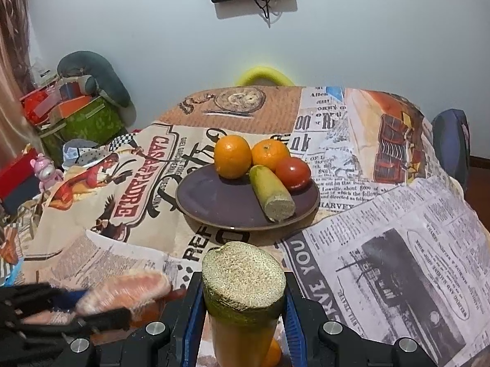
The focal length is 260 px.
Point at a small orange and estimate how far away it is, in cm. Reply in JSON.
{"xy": [233, 158], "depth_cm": 35.8}
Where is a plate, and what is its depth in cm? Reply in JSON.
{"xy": [210, 199], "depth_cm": 35.2}
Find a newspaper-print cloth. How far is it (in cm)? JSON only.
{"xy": [395, 258], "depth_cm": 24.6}
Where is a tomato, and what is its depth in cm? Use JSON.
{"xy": [292, 171], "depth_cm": 33.7}
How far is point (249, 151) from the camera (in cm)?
36.4
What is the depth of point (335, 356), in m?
0.07
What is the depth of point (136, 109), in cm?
150.6
